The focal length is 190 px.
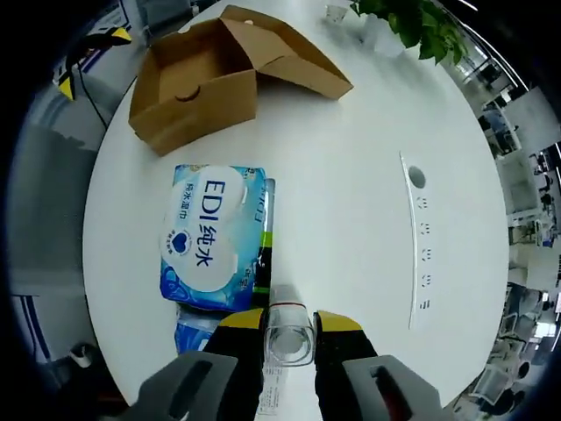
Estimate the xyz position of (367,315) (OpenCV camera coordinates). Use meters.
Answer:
(0.105, 0.121, 0.214)

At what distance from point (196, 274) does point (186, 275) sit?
0.010m

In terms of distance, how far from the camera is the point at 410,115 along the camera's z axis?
0.913ft

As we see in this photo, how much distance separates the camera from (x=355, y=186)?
0.770 feet

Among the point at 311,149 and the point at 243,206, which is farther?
the point at 311,149

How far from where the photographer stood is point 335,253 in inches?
8.64

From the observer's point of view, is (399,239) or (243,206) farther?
(399,239)

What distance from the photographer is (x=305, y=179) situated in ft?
0.744

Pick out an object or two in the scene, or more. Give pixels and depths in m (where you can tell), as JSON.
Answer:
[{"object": "white label", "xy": [209, 239], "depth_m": 0.140}, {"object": "small clear bottle", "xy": [289, 335]}, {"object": "white power strip", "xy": [419, 244], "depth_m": 0.238}]

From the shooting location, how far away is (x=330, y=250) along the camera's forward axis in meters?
0.219

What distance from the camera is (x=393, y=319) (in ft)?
0.715

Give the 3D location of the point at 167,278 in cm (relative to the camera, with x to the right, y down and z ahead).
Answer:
(-11.0, 4.7, 13.6)

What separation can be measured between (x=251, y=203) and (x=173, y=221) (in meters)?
0.073

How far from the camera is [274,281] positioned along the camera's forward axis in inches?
8.13

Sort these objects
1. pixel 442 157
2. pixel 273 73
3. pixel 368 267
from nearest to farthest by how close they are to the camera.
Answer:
1. pixel 273 73
2. pixel 368 267
3. pixel 442 157

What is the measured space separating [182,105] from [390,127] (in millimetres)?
321

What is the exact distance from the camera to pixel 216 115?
0.187m

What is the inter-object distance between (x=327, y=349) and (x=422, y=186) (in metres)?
0.308
